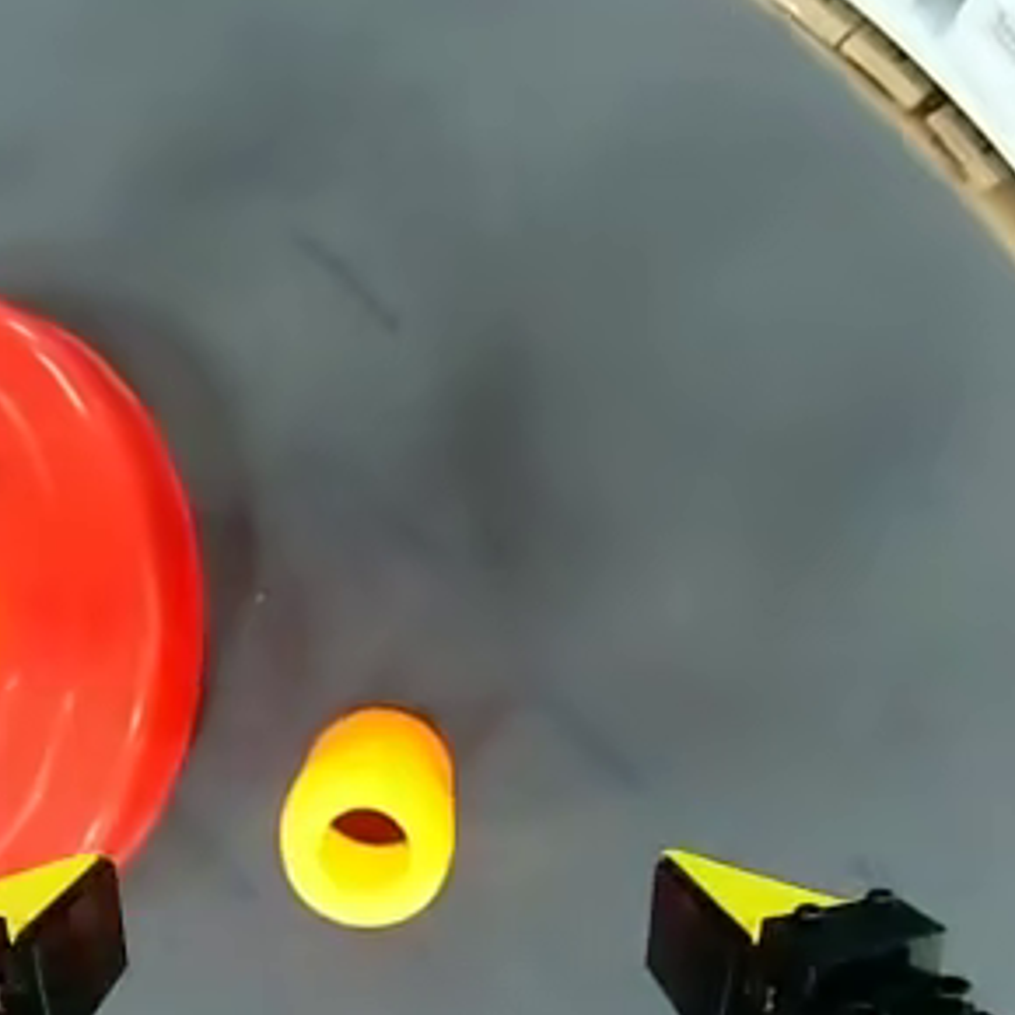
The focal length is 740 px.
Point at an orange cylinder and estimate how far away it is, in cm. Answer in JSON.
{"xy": [365, 831], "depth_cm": 11.5}
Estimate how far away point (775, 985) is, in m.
0.067
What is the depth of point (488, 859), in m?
0.162
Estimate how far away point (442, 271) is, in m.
0.165
